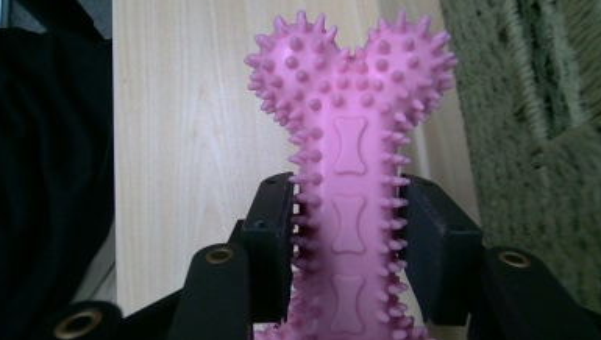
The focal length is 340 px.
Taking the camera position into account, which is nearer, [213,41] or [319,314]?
[319,314]

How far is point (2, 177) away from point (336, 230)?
1.113ft

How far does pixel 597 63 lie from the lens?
10.4cm

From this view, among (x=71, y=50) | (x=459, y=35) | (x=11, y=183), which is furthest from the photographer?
(x=71, y=50)

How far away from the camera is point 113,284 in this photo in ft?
1.07

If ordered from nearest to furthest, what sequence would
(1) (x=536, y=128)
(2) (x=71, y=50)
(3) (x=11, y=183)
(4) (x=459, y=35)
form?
(1) (x=536, y=128), (4) (x=459, y=35), (3) (x=11, y=183), (2) (x=71, y=50)

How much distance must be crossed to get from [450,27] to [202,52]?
0.570 ft

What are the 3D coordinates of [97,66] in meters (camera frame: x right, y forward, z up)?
(-0.204, 0.348, 0.105)

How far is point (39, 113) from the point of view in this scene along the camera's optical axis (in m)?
0.32

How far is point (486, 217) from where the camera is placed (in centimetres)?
19.4

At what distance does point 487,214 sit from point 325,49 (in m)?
0.17

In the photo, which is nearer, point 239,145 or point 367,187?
point 367,187

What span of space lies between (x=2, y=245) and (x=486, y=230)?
0.36m

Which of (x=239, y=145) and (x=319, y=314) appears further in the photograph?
(x=239, y=145)

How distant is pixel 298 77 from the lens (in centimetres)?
7.5

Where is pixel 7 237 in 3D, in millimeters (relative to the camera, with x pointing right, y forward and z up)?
(-240, 283, -56)

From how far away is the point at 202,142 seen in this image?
23.9cm

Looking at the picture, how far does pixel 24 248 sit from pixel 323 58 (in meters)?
0.33

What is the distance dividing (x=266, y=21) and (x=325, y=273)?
0.22 meters

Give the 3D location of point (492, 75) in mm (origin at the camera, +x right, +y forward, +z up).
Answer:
(101, 175, 50)

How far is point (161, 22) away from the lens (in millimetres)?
261

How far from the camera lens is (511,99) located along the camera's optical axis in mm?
160

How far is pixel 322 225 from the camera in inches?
2.94
